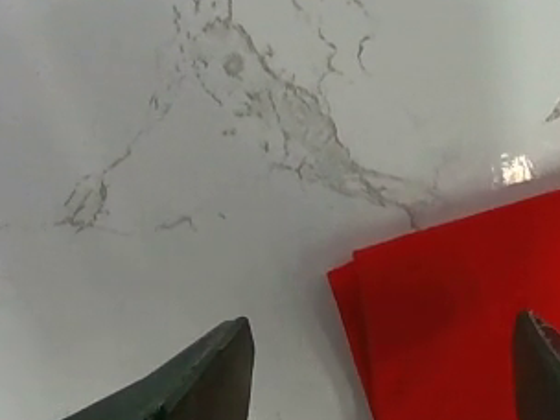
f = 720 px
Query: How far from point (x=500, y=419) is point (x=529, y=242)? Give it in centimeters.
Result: 4.7 centimeters.
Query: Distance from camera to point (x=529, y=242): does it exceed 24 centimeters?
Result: No.
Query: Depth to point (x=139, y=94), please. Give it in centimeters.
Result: 15.6 centimeters.
